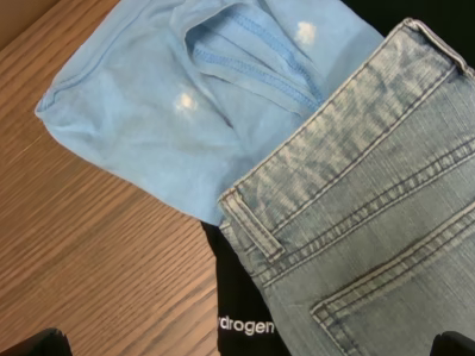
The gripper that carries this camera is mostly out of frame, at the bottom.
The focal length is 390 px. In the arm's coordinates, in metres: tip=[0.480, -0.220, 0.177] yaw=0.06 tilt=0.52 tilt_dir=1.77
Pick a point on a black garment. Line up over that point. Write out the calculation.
Black garment: pixel (254, 350)
Where the gripper would land: (269, 287)
Error right in the image: about -0.012 m
Error up in the image: about -0.044 m
Image right, in the arm's axes = (cos(yaw), sin(yaw)) = (cos(0.06), sin(0.06)) = (0.998, 0.060)
Image up, in the arm's axes = (-sin(yaw), cos(yaw)) = (-0.060, 0.998)
Move = error right * image right + error up * image up = -0.012 * (0.998, 0.060) + (-0.044) * (-0.060, 0.998) = (-0.009, -0.045) m
New position = tip + move = (0.480, -0.220) + (-0.009, -0.045) = (0.471, -0.265) m
Distance to move = sqrt((-0.009)^2 + (-0.045)^2) = 0.046 m
Lined up to begin with (within 0.02 m)? 0.046 >= 0.02, so no
